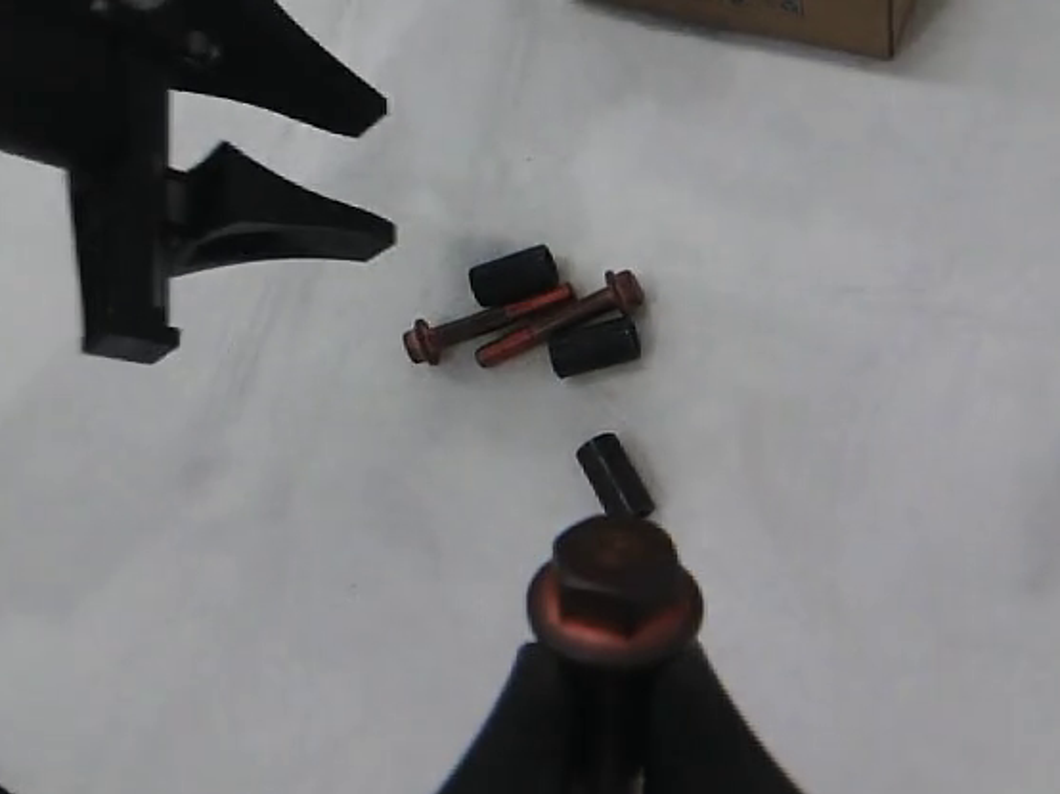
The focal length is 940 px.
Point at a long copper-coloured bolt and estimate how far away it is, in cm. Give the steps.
Location: (622, 295)
Opposite edges: (482, 346), (638, 284)
Size in pixels = sqrt((638 - 482)^2 + (346 - 284)^2) = 168 px
True size ≈ 6.9 cm
Depth = focal length * true size / size in pixels = 940 * 6.9 / 168 = 38.6 cm
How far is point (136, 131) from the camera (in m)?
0.240
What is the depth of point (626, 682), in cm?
9.7
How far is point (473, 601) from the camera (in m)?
0.370
